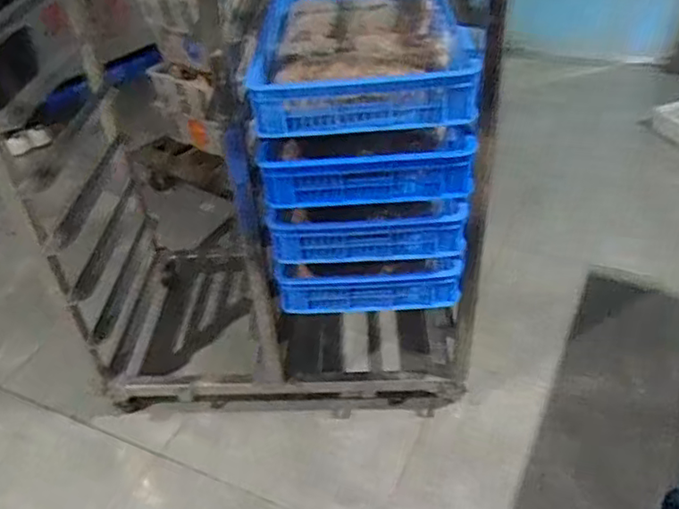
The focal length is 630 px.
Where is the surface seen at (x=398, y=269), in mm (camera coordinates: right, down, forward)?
(122, 30, 1292)

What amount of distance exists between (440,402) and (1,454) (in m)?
1.121

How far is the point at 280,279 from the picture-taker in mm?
1319

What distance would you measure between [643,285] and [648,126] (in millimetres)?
649

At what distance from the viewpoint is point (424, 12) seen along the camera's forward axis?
132.3 cm

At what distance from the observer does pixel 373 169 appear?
113.4 centimetres

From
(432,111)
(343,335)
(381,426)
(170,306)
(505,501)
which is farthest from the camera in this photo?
(170,306)

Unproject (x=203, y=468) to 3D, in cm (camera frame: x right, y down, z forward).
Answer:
(-33.7, 52.9, 154.0)

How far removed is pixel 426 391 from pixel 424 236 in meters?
0.498

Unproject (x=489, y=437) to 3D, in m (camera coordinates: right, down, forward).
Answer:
(0.366, 0.447, 1.533)

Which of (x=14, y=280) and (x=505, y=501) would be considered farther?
(x=14, y=280)

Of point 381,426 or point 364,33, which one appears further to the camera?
point 381,426

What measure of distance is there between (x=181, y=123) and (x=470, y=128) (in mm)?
1541

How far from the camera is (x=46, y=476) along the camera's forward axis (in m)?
1.517

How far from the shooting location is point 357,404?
5.359 ft

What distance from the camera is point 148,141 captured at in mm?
2413

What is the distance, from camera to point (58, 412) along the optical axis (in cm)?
167.6

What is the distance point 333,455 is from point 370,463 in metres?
0.092

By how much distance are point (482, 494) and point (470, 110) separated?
2.911ft

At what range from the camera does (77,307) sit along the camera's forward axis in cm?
144.6

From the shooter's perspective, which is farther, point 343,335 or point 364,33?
point 343,335

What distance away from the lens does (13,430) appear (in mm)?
1627

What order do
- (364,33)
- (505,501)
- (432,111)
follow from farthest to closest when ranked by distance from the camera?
(505,501) > (364,33) > (432,111)
